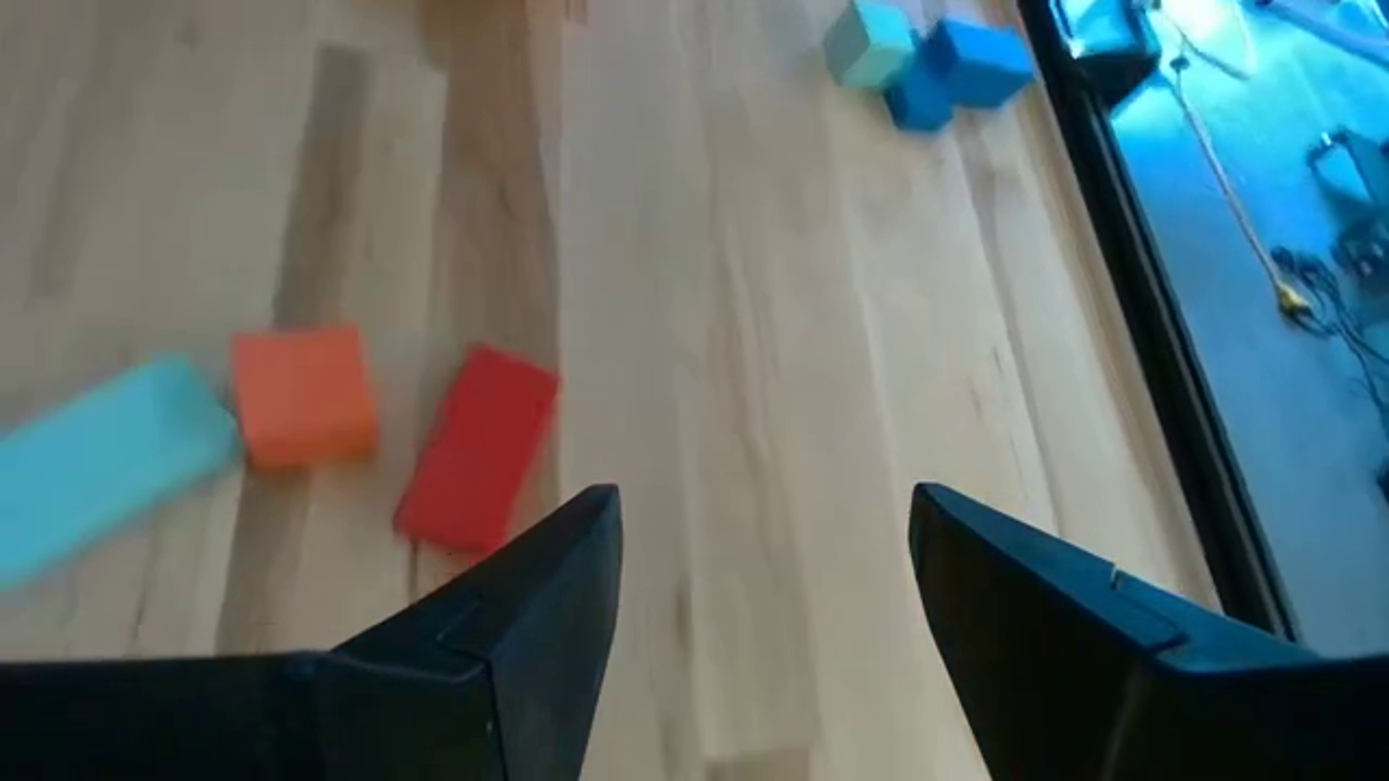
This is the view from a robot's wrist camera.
Verify: width of the red block @ 480,443 > 2 inches?
A: Yes
B: No
B
How far away from the viewer does the teal bar @ 109,469 sit?
A: 4 inches
B: 2 inches
C: 12 inches
D: 7 inches
D
How far is the orange block @ 304,395 from the red block @ 480,443?
A: 4 inches
B: 2 inches
C: 9 inches
D: 1 inch
B
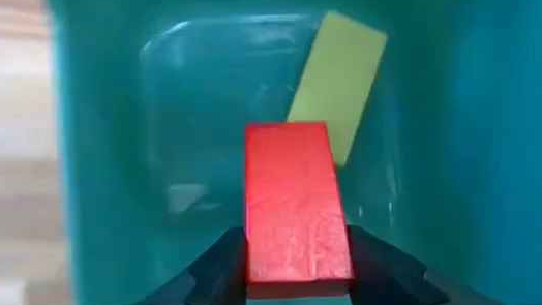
How far away from the viewer does the light green block @ 337,84 sit?
A: 2 inches
B: 4 inches
C: 6 inches
D: 3 inches
C
How far is the light green block @ 337,84 from the red block @ 295,213?
A: 3 inches
B: 2 inches
A
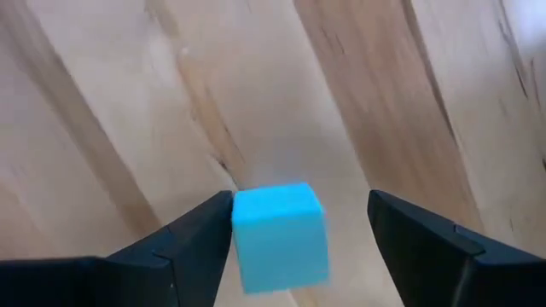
How far away from the viewer does the small light-blue cube @ 280,234 sit?
4 inches
